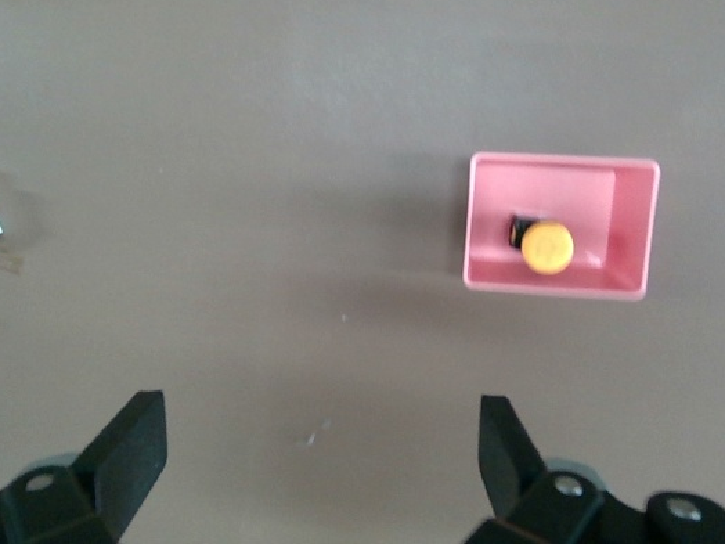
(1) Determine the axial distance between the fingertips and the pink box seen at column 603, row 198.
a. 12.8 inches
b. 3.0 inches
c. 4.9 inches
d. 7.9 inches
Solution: a
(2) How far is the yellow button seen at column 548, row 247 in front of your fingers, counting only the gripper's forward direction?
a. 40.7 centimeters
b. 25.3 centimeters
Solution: b
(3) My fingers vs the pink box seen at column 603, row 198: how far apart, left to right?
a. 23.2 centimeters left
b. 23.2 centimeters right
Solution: b
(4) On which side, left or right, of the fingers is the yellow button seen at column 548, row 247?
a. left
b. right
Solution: b
